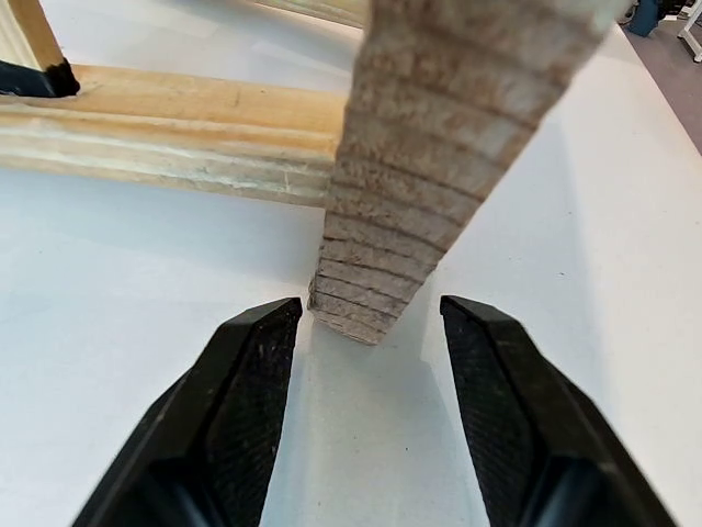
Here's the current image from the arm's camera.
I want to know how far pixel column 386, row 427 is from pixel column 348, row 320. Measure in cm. Somewhere around 3.4 cm.
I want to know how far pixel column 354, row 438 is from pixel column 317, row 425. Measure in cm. Somewhere around 1.2 cm.
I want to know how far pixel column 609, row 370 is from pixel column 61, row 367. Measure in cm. Somewhere around 17.8 cm.
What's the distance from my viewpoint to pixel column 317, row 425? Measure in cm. 9.8 cm, roughly.
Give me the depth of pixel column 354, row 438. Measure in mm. It's roughly 97 mm from the lens.
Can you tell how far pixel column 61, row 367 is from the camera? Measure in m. 0.098 m, roughly.
